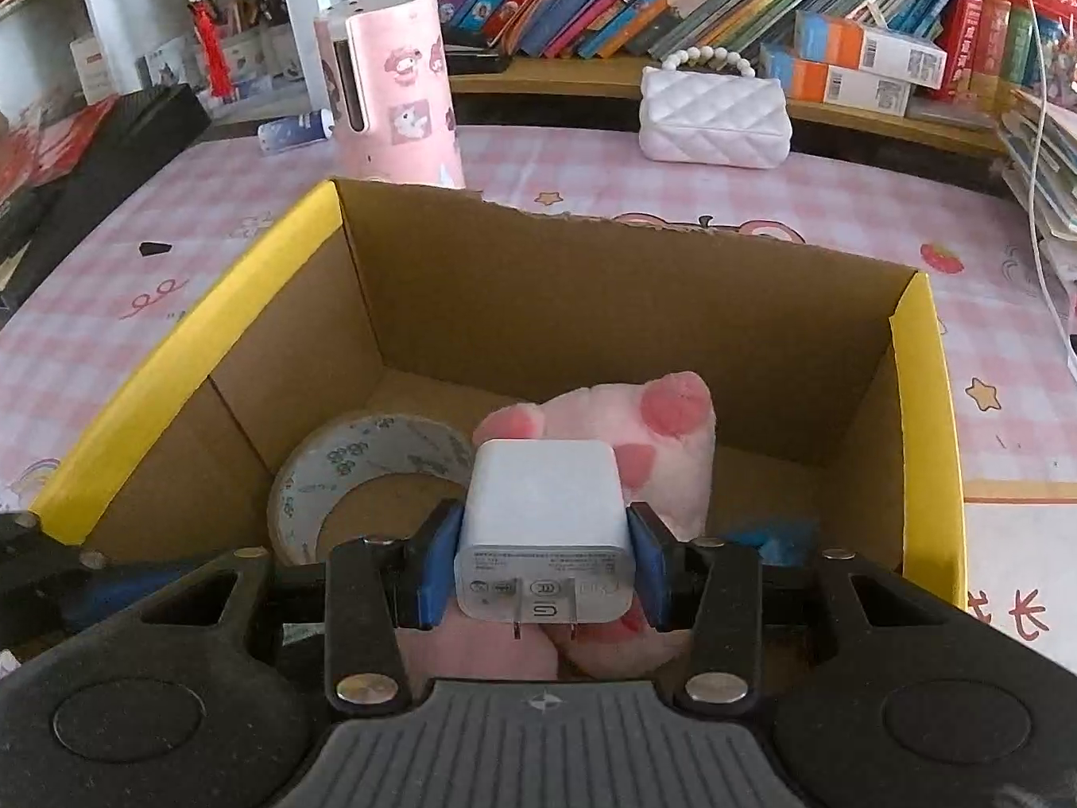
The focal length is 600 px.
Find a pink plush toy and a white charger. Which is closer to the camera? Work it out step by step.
Pink plush toy: pixel (642, 436), depth ≈ 18.7 cm
White charger: pixel (543, 531), depth ≈ 11.7 cm
Depths: 11.7 < 18.7
Answer: white charger
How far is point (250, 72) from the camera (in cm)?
67.5
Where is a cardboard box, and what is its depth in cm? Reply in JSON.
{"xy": [642, 308], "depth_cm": 22.3}
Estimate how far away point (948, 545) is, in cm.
11.0
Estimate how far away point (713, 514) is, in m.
0.246
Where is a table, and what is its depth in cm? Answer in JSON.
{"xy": [841, 213], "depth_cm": 40.9}
